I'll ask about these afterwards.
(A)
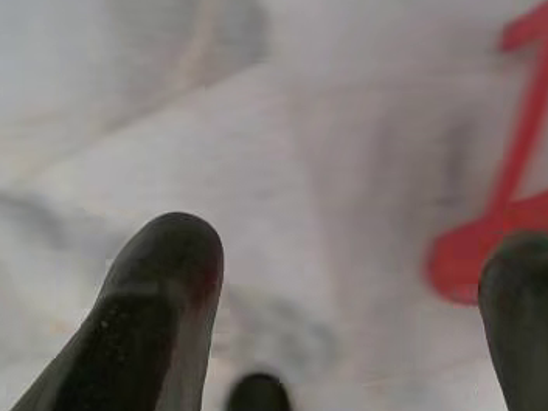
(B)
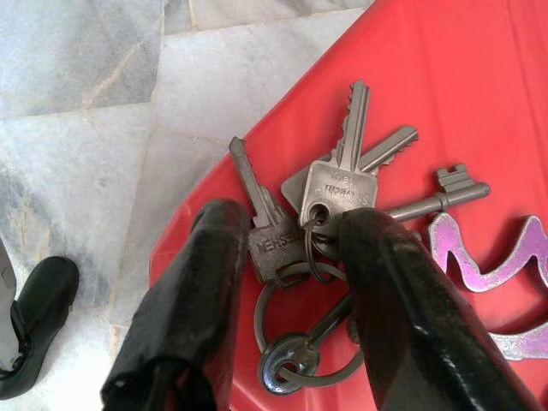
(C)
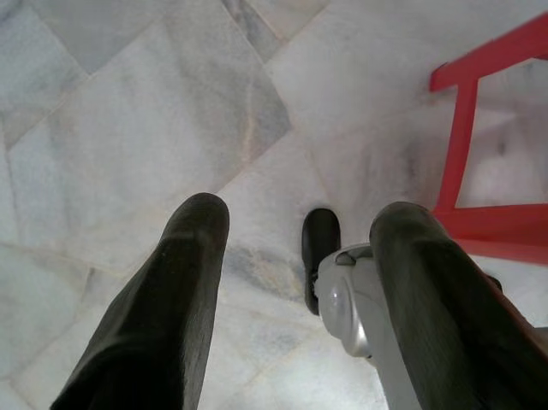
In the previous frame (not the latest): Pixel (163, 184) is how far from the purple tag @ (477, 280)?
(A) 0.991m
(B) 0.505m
B
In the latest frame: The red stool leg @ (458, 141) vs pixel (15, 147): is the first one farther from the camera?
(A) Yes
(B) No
B
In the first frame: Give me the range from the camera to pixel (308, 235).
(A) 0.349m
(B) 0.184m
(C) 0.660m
C
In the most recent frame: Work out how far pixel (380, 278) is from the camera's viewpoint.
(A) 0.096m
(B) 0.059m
A
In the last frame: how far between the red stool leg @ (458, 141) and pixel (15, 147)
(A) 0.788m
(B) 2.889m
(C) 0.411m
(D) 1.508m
A
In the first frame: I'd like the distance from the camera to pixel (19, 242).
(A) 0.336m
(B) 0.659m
B
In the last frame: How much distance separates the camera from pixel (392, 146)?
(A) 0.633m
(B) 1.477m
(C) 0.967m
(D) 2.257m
A
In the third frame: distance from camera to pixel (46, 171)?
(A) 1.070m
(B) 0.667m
B
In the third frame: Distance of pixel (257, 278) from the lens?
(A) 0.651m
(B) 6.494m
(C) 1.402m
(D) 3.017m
A
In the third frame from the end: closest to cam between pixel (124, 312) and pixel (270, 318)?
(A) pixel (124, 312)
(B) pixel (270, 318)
A
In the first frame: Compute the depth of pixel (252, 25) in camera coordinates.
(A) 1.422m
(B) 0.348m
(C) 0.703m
C
